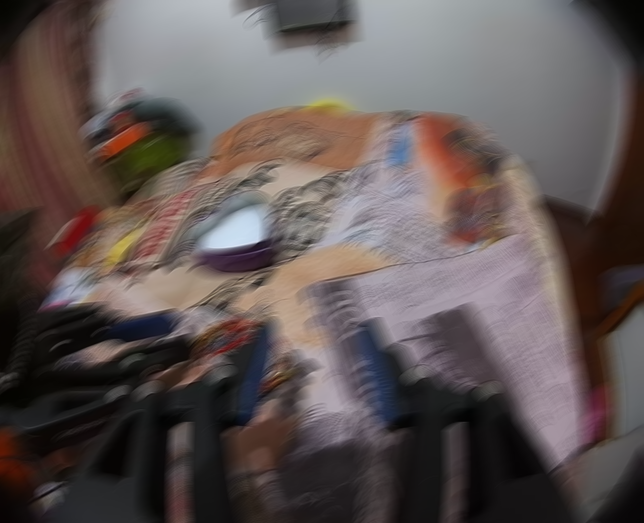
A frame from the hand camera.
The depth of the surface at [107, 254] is 62.6 centimeters.
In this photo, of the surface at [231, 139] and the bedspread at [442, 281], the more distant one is the surface at [231, 139].
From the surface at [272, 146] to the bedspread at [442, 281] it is 47.2 centimeters.
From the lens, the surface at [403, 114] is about 58.9 centimeters away.
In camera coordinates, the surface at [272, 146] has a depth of 51.9 centimeters.
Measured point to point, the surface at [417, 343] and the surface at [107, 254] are 90.5 centimeters apart.
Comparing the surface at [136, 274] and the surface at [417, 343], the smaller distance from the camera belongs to the surface at [417, 343].
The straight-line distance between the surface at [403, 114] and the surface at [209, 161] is 74.1 centimeters.
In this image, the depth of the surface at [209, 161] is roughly 87.9 centimeters.
